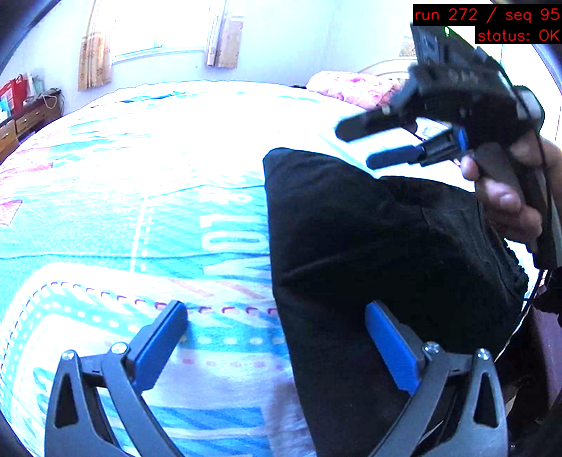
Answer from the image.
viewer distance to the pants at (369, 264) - 11.3 centimetres
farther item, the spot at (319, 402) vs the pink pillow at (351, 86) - The pink pillow at (351, 86)
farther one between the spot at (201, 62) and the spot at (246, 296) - The spot at (201, 62)
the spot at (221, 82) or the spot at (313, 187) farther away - The spot at (221, 82)
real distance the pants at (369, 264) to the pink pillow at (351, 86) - 130.4 centimetres
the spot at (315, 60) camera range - 170.6 centimetres
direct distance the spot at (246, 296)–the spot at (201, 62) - 225.1 centimetres
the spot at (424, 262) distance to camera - 10.7 centimetres
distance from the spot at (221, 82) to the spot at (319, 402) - 135.9 centimetres
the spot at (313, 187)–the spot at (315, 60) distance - 251.2 centimetres
